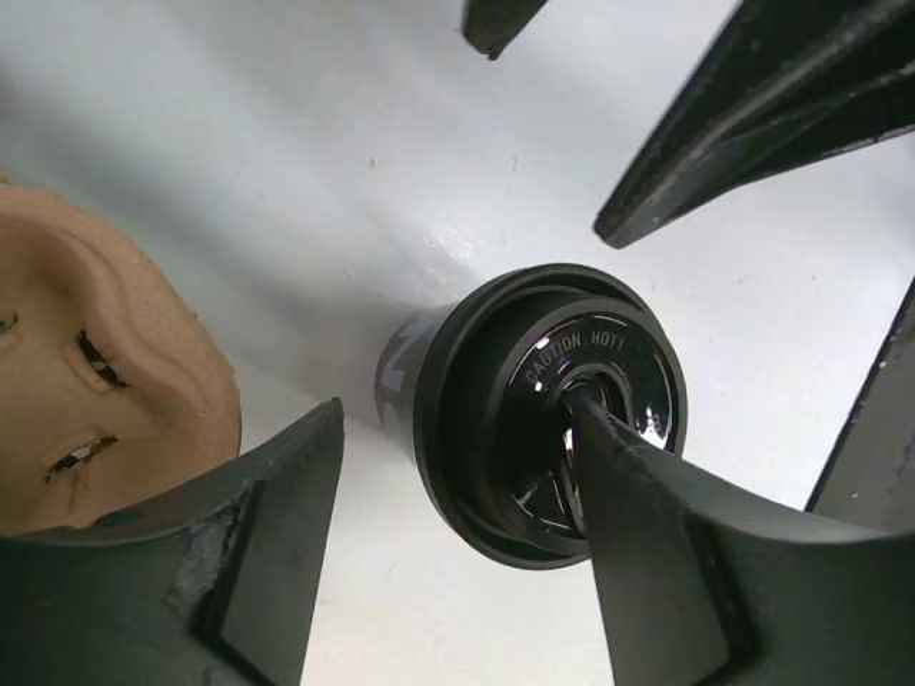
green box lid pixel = Not in frame
